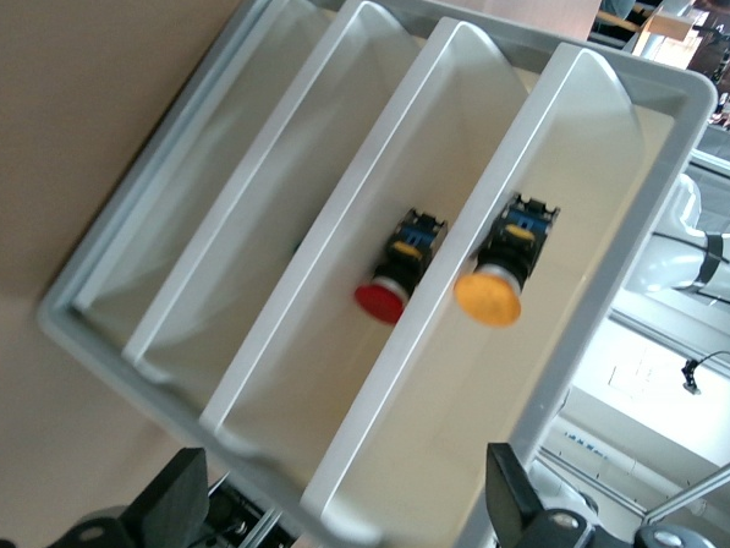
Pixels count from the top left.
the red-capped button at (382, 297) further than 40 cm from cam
Nope.

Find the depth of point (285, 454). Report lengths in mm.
Approximately 245 mm.

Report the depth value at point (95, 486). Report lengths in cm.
Approximately 43.8 cm.

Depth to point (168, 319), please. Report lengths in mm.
Approximately 274 mm.

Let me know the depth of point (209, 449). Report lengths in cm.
Approximately 23.9 cm.

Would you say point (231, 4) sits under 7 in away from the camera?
Nope.

